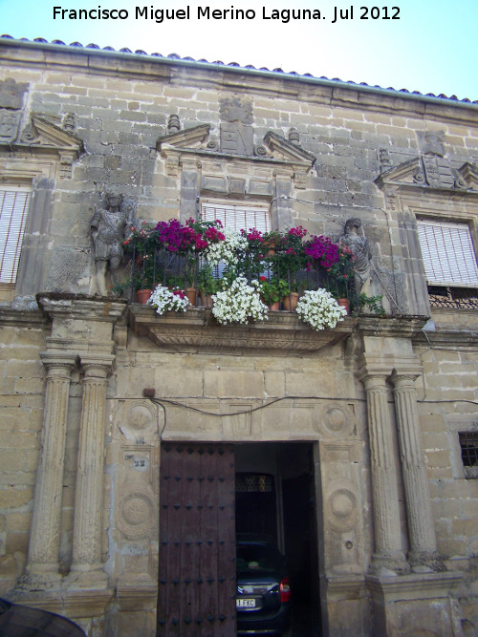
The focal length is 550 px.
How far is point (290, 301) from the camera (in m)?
6.891
